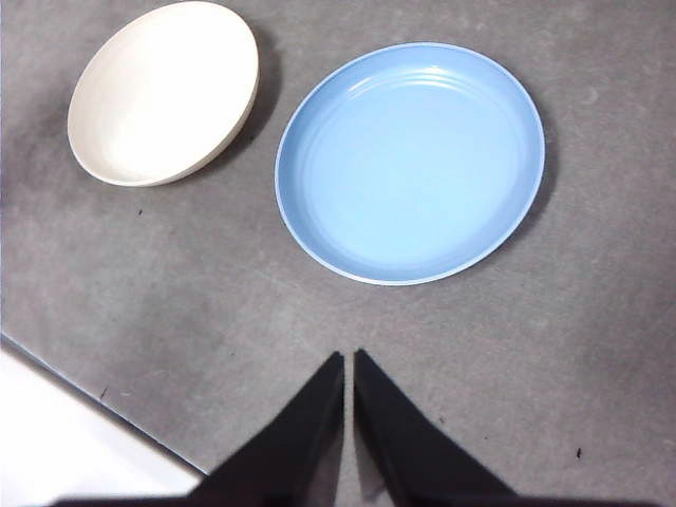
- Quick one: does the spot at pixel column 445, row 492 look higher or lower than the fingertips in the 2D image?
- lower
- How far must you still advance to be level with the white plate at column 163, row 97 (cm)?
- 38.5cm
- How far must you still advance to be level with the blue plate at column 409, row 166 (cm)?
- 26.8cm
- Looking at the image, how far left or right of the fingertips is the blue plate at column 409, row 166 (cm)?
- 4.9cm right
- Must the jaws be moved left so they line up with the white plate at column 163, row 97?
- yep
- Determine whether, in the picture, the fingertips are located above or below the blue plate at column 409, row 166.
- below
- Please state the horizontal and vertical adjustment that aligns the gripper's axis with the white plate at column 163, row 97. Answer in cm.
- 17.8cm left / 4.4cm up
